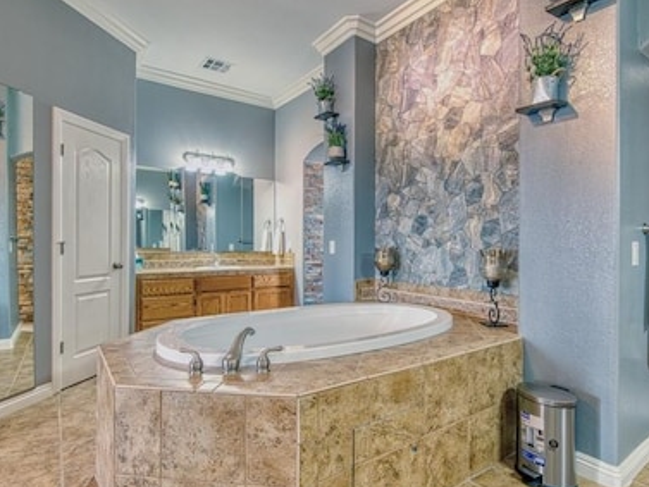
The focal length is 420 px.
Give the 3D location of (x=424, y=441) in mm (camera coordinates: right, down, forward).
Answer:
(434, 840, 1748)

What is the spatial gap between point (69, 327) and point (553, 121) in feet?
11.7

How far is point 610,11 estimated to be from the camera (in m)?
1.87

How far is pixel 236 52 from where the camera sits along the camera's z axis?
4.14 meters

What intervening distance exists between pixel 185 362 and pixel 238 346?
23 cm

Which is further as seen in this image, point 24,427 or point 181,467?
point 24,427

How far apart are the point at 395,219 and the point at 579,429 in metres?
1.95

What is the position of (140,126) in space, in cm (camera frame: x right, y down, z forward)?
(-191, -124, 459)

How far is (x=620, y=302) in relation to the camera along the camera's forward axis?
1.86 m

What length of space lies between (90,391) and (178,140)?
9.00ft

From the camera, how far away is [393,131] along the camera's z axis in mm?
3468

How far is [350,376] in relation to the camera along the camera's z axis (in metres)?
1.59

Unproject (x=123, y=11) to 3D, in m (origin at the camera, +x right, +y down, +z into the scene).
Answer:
(-1.60, -1.88, 3.53)

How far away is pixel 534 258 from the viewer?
2.17 m

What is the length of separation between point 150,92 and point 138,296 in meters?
2.20

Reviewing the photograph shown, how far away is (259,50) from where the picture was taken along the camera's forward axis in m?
4.09

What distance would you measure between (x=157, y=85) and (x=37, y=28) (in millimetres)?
1639

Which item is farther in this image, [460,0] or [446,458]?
[460,0]

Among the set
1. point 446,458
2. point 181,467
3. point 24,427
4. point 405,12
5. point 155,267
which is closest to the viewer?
point 181,467

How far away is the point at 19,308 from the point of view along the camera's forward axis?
3.00 metres

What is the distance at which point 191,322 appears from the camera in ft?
7.79

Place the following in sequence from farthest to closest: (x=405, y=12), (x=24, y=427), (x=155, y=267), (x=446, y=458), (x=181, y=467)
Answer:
(x=155, y=267) → (x=405, y=12) → (x=24, y=427) → (x=446, y=458) → (x=181, y=467)

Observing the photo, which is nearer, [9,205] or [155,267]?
[9,205]
